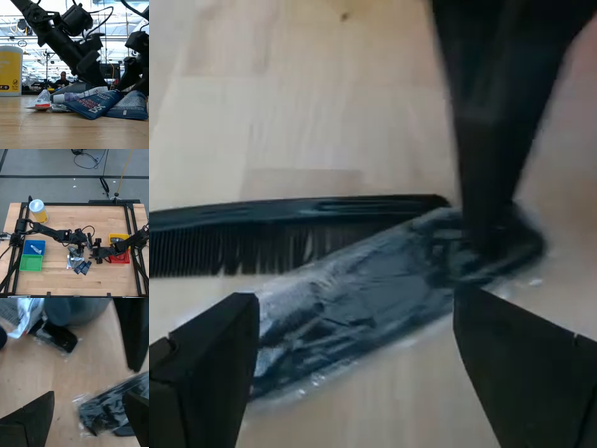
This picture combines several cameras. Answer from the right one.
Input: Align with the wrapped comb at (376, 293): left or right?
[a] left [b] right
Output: [b] right
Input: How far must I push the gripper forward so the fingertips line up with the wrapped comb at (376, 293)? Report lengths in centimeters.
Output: 2.8 centimetres.
